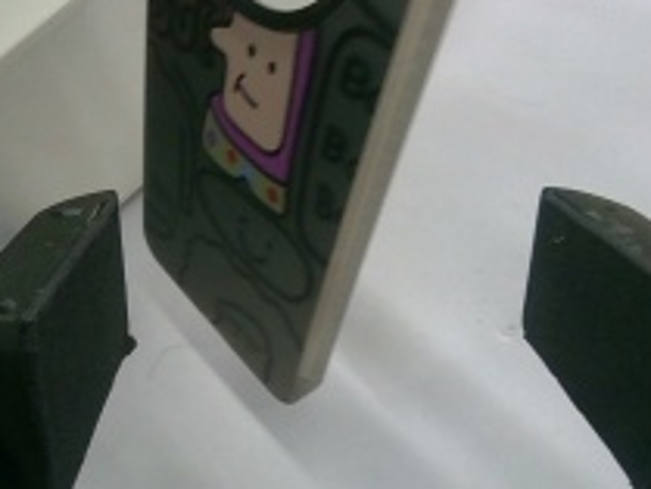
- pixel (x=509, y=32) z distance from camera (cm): 30.1
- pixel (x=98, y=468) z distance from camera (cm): 24.0
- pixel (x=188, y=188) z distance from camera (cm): 18.4
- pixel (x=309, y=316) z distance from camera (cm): 16.7
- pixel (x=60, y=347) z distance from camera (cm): 7.7
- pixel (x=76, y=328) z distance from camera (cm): 8.3
